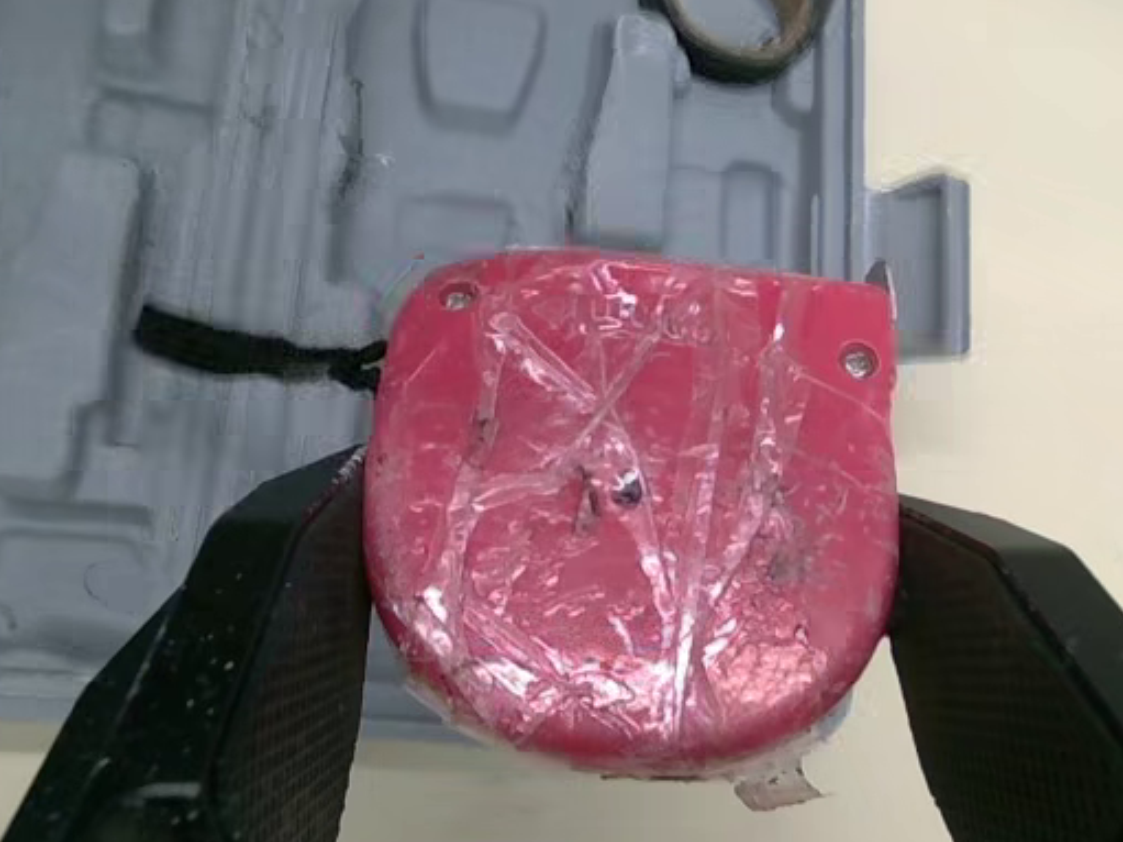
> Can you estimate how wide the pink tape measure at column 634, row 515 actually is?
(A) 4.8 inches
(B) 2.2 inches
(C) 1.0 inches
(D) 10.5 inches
B
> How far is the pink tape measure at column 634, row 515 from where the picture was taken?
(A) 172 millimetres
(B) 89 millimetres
B
